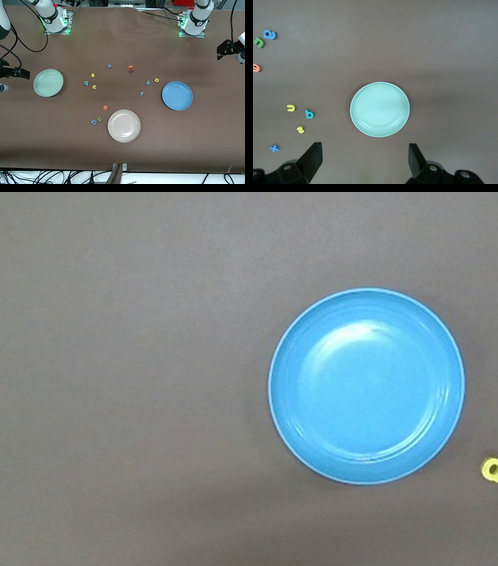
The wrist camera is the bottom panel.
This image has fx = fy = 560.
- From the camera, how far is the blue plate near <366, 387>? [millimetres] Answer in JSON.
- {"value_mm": 574}
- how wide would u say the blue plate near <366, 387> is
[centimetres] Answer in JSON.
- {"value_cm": 19.7}
